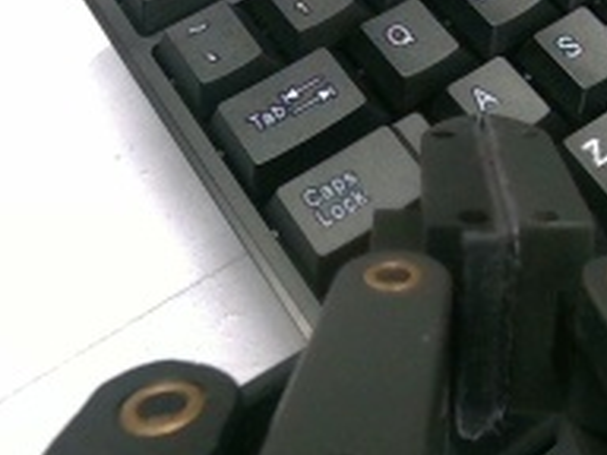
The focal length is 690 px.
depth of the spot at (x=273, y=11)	13 cm.
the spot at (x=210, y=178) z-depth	12 cm.
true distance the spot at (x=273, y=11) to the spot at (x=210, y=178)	3 cm.
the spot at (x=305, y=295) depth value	11 cm.
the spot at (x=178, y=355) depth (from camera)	12 cm.
